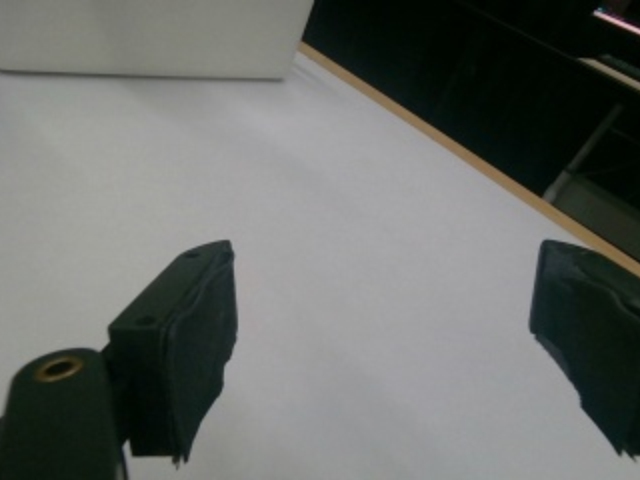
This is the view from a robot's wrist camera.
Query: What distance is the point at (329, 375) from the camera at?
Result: Somewhere near 19.7 centimetres.
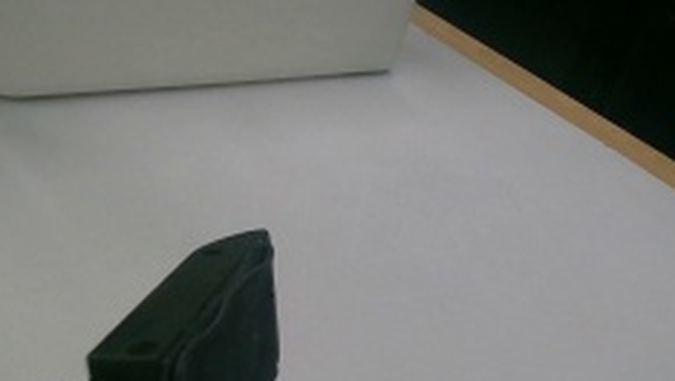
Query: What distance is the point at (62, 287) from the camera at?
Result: Somewhere near 24.7 centimetres.
